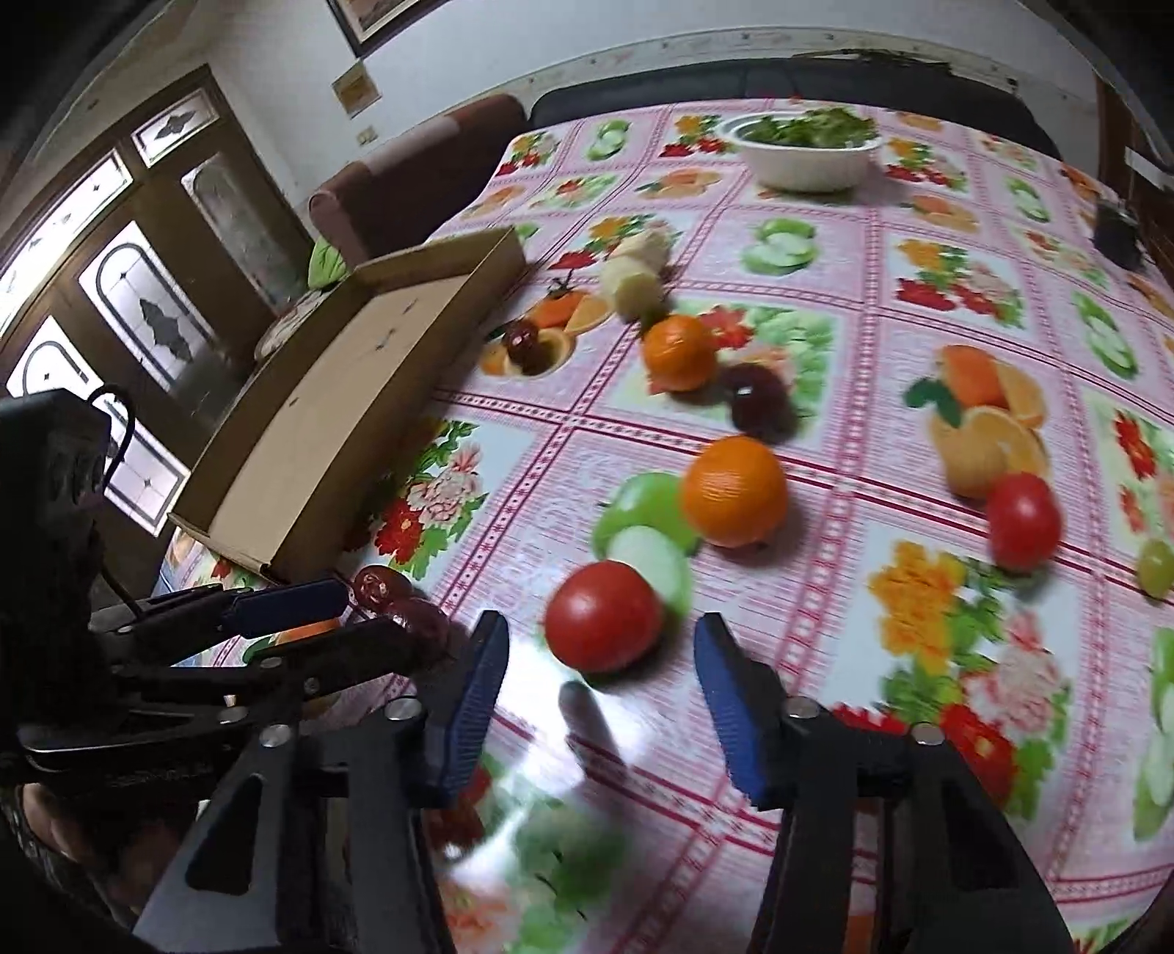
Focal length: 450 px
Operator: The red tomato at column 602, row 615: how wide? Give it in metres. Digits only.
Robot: 0.034
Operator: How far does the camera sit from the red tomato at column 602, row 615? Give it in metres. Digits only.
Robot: 0.122
